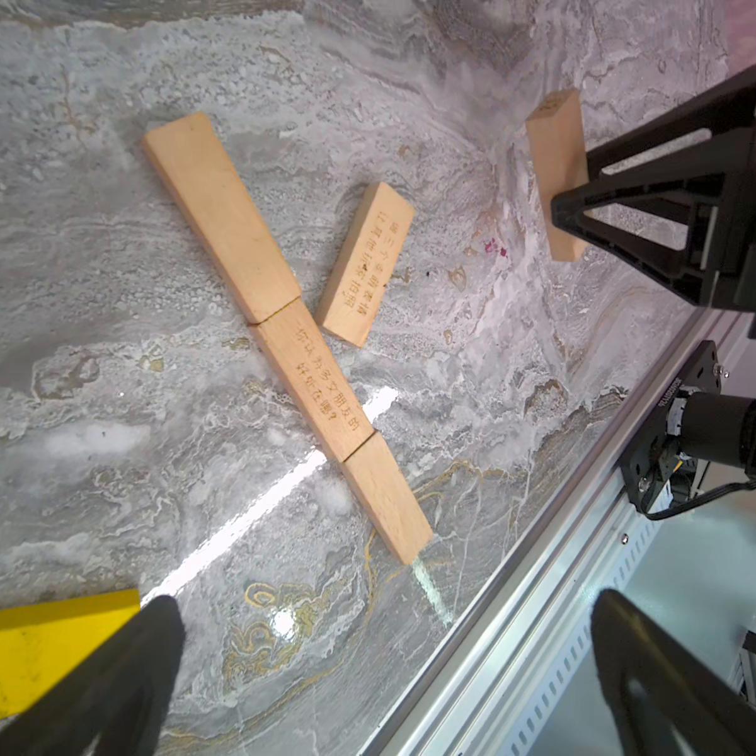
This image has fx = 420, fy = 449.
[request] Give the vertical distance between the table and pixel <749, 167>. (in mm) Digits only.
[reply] 140
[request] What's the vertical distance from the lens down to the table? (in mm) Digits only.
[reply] 195
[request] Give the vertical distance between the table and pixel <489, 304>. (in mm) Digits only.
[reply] 0
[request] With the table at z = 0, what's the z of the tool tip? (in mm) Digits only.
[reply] 121
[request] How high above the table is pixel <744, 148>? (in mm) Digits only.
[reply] 137
